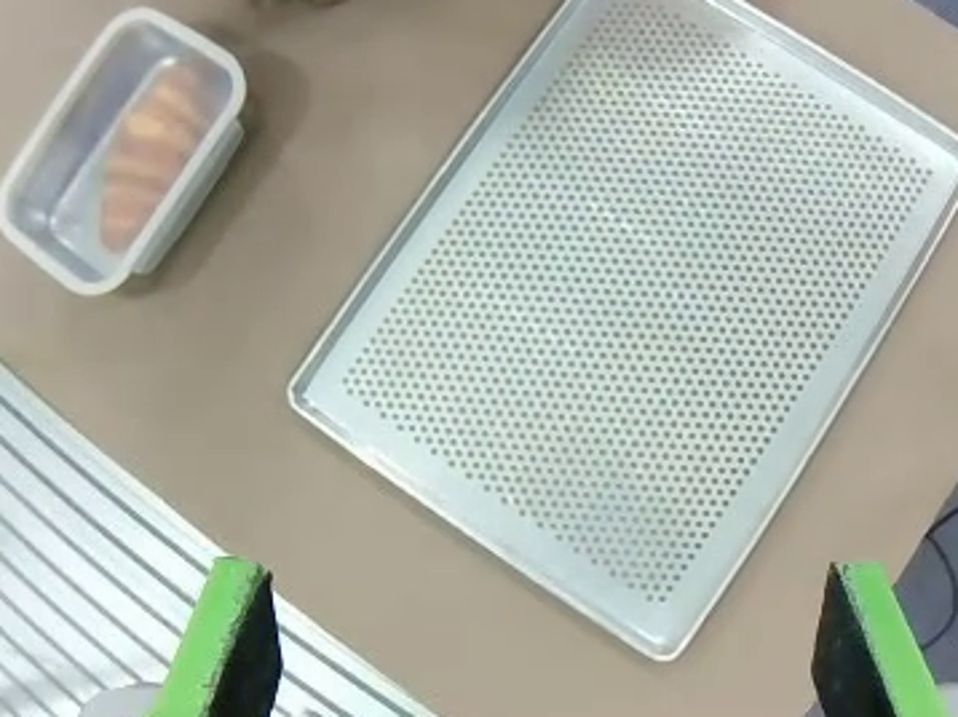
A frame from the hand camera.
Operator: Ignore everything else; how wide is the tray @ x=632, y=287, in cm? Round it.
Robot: 31 cm
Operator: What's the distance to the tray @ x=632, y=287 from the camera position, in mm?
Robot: 633 mm
